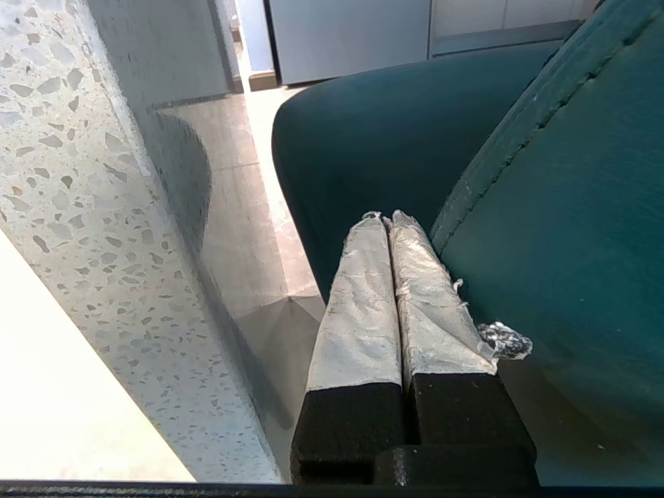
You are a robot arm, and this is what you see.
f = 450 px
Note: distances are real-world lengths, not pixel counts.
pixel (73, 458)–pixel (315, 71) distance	1.60m
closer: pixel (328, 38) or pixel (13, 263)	pixel (13, 263)
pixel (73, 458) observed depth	0.82m
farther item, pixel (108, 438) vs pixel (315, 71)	pixel (315, 71)
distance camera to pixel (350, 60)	1.89m
